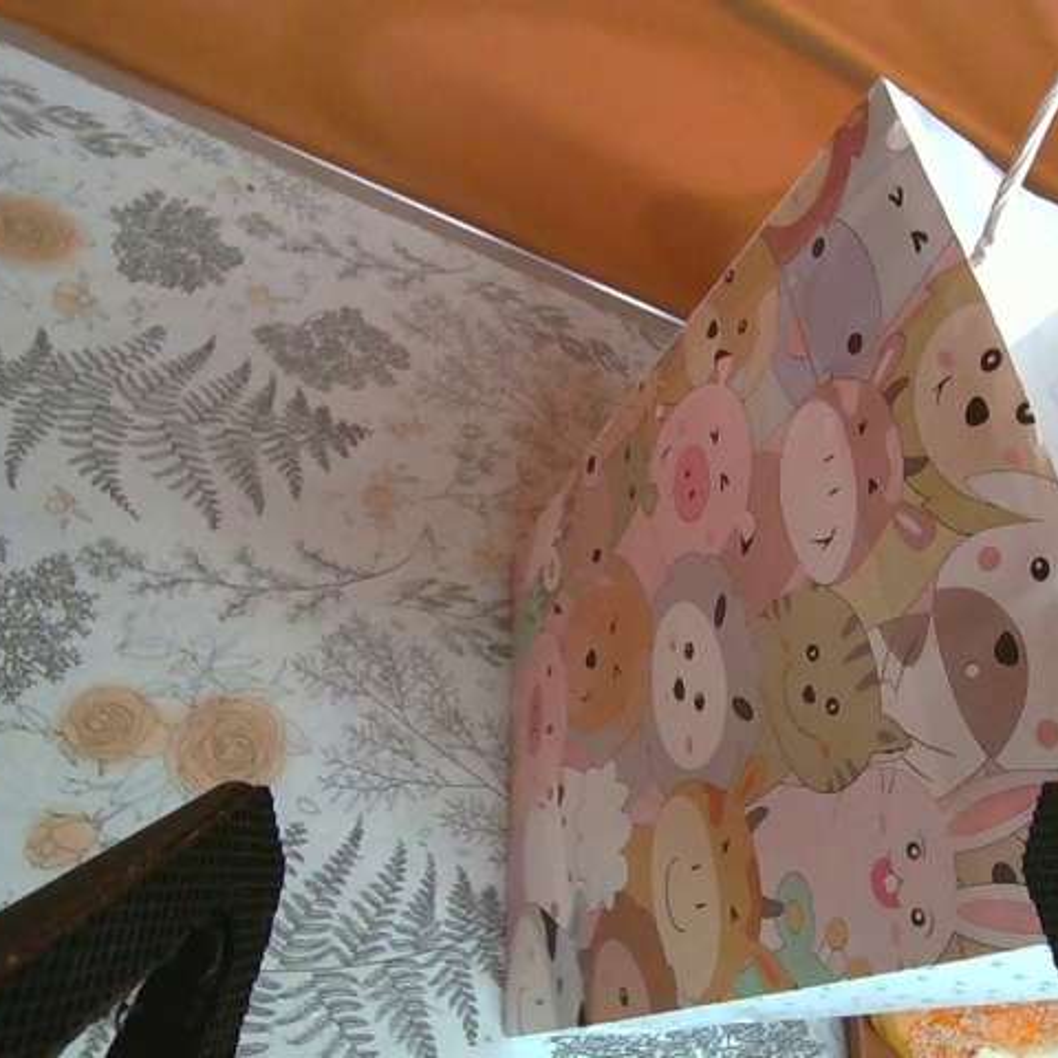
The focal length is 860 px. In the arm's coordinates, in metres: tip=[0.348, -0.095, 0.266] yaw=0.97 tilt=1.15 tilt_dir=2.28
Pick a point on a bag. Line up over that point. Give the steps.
Bag: at (823, 629)
Going straight down, the gripper lands at: (260, 1024)
Error right in the image ≈ 0.082 m
Error up in the image ≈ 0.075 m
Image right, in the arm's axes = (cos(yaw), sin(yaw)) = (cos(0.97), sin(0.97)) = (0.565, 0.825)
Image up, in the arm's axes = (-sin(yaw), cos(yaw)) = (-0.825, 0.565)
Move = error right · image right + error up · image up = 0.082 · (0.565, 0.825) + 0.075 · (-0.825, 0.565) = (-0.016, 0.110) m
Target = tip + move = (0.348, -0.095) + (-0.016, 0.110) = (0.332, 0.015) m
Distance to move = √((-0.016)² + 0.110²) = 0.111 m
Lined up before moving (within 0.02 m)? 0.111 ≥ 0.02, so no
